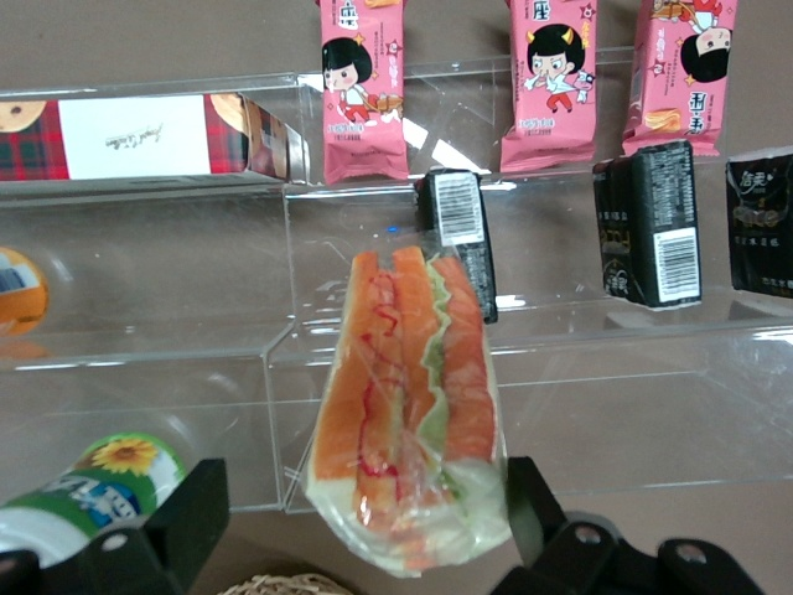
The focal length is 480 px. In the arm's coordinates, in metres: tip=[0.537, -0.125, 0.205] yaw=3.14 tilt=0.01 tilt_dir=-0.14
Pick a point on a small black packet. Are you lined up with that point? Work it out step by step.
Small black packet: pixel (646, 197)
Spot straight below the gripper: (372, 462)
Gap right in the picture ≈ 0.121 m
Gap up in the picture ≈ 0.088 m
Picture right, in the arm's axes = (cos(yaw), sin(yaw)) = (cos(3.14), sin(3.14)) = (-1.000, 0.002)
Picture up, in the arm's axes = (-sin(yaw), cos(yaw)) = (-0.002, -1.000)
Move = gap right · picture right + gap up · picture up = 0.121 · (-1.000, 0.002) + 0.088 · (-0.002, -1.000) = (-0.121, -0.088) m
Goal = tip + move = (0.537, -0.125) + (-0.121, -0.088) = (0.416, -0.213) m
Distance to move = √((-0.121)² + (-0.088)²) = 0.150 m
Lined up (within 0.02 m)? 0.150 ≥ 0.02, so no
